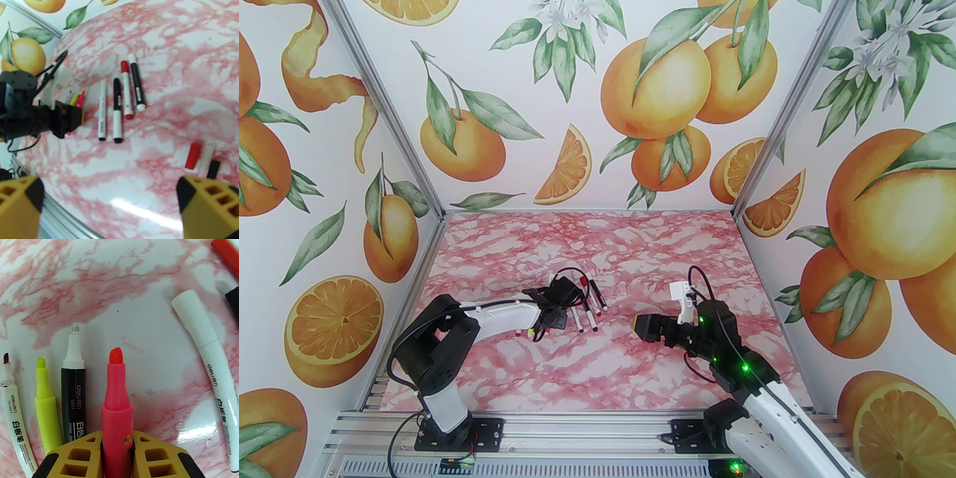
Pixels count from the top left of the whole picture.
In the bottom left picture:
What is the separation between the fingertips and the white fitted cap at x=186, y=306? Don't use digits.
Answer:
eighty-eight millimetres
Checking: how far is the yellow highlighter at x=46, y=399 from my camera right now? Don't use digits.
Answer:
ninety millimetres
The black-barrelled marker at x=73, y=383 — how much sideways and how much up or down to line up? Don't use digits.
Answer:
left by nineteen millimetres, then up by thirty-one millimetres
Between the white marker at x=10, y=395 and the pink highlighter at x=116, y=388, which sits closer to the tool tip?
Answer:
the pink highlighter
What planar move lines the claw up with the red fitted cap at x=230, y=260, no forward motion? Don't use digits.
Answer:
right by eighty-nine millimetres, then up by one hundred fourteen millimetres
